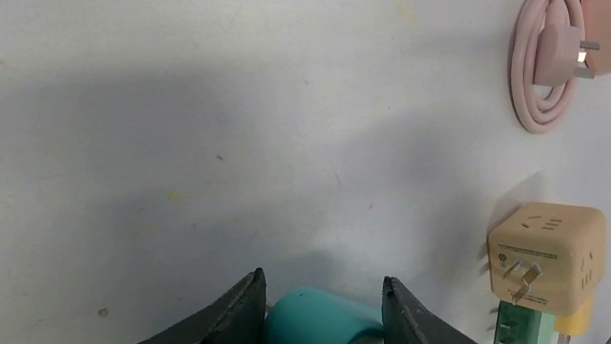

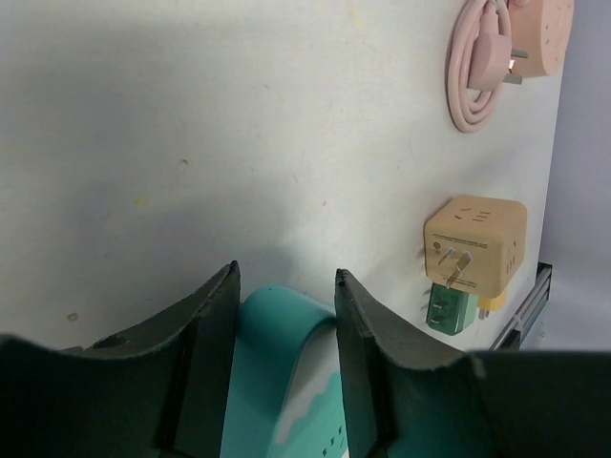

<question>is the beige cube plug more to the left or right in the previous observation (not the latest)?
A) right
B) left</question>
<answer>A</answer>
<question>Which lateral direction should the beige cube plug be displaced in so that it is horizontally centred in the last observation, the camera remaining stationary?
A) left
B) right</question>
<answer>A</answer>
